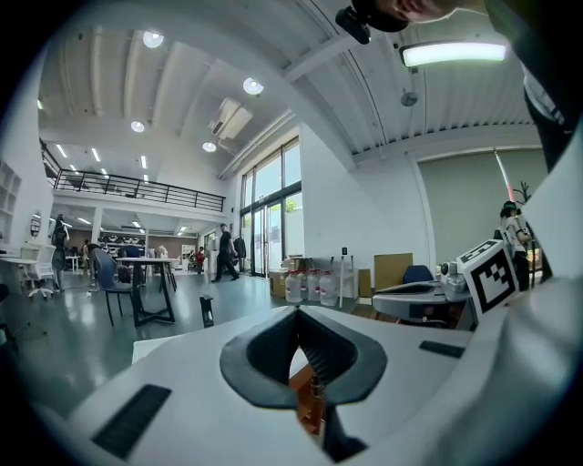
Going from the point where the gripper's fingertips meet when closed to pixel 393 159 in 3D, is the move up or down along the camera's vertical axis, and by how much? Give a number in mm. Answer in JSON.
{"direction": "up", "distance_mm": 1397}

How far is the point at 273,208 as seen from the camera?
4321 millimetres

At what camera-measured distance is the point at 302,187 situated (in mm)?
3208

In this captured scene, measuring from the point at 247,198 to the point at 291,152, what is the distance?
255.1 cm

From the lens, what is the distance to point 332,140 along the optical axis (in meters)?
1.70

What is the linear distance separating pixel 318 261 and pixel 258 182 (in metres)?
3.94

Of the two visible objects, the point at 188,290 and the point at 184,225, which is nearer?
the point at 188,290

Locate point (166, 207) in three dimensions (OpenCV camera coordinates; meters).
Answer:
(-4.895, -1.140, 4.123)

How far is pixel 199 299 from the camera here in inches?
81.34

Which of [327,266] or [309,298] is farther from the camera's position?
[327,266]

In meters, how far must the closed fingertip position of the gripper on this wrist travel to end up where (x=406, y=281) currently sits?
2.08

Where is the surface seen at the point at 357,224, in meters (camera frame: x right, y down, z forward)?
(1.154, -0.220, 2.337)

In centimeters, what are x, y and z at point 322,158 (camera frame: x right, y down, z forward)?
(67.4, -178.0, 285.8)

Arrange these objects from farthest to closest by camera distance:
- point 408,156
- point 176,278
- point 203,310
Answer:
point 176,278
point 408,156
point 203,310

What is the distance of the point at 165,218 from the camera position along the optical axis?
15.173 feet

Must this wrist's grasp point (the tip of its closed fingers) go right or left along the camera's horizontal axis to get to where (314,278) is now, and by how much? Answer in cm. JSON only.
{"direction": "right", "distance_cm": 34.3}

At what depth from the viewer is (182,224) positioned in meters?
5.56

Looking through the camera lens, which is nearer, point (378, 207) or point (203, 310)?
point (203, 310)

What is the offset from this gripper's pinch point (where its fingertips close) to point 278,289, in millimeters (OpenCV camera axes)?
(-293, 958, 2382)

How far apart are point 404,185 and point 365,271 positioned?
1.59 m

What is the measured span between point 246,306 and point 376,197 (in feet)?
9.27

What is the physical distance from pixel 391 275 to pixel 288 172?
12.419 ft

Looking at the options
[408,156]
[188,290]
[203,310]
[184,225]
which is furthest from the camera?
[184,225]

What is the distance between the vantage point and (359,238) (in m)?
2.31

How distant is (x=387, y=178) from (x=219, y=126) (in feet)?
15.55

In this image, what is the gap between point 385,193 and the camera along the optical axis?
201.9 cm

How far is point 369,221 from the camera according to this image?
2.20 metres
